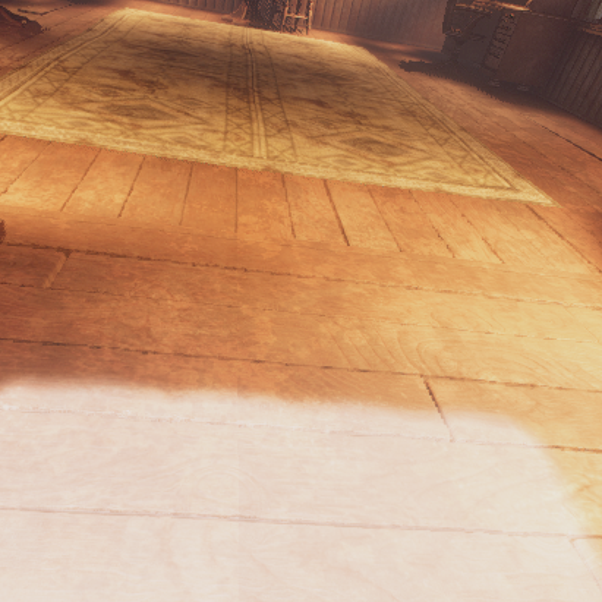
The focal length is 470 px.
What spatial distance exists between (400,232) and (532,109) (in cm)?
433

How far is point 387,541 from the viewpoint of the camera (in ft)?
3.29

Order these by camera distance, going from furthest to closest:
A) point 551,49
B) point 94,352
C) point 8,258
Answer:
point 551,49, point 8,258, point 94,352

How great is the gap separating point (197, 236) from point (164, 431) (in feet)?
3.21

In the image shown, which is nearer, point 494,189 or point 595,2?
point 494,189

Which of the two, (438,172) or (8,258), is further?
(438,172)

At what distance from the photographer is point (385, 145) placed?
3.29 metres

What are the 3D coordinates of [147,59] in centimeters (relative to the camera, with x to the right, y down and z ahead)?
(-137, -212, 408)

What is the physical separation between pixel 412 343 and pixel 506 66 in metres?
5.82

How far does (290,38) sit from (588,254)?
18.1ft

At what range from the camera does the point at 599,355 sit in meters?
1.77

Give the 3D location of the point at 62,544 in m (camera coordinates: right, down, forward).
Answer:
(-0.46, 0.47, 0.84)

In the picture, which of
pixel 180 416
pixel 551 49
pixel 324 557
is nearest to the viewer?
pixel 324 557

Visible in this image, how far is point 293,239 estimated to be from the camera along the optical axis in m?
2.02

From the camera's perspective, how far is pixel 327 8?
27.6 feet

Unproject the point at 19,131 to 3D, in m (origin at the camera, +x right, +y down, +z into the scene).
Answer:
(-1.46, -0.88, 2.32)

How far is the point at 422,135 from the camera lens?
12.0 feet

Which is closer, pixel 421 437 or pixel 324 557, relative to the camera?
pixel 324 557

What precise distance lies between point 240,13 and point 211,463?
8.07 m

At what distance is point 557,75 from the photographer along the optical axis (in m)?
6.17

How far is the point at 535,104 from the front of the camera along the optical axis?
5913mm

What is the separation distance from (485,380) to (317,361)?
537 mm

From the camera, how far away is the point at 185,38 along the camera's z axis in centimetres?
525
